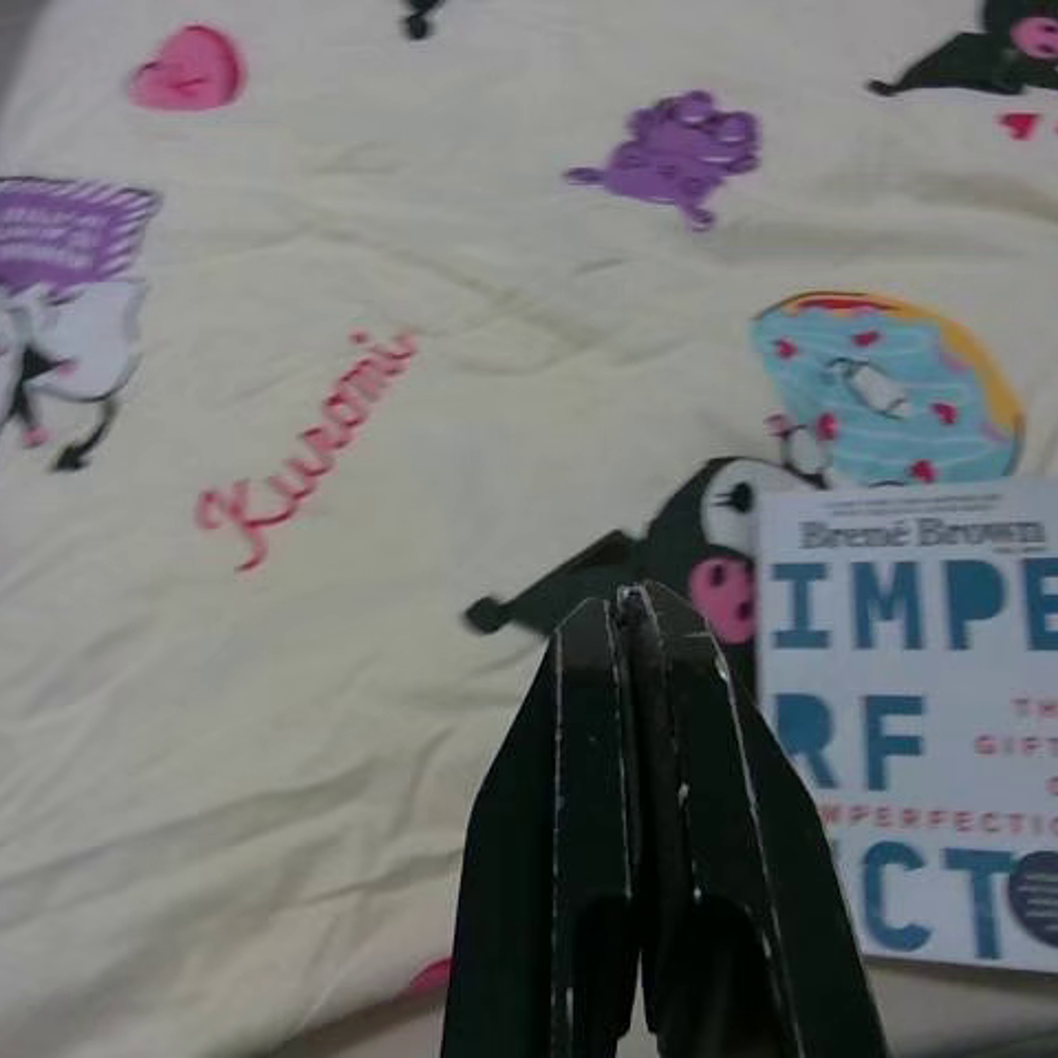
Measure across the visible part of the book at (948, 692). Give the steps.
True size ~ 19.4 cm
Edges: (918, 487), (990, 966)
Size in the image = sqrt((990 - 918)**2 + (966 - 487)**2) = 484 px
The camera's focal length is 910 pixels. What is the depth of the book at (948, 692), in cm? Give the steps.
Depth = focal length * true size / size in the image = 910 * 19.4 / 484 = 36.5 cm
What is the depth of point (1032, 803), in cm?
35.5
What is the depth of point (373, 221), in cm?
49.6
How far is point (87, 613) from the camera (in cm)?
39.2
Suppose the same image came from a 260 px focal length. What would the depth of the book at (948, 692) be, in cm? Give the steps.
Depth = focal length * true size / size in the image = 260 * 19.4 / 484 = 10.4 cm
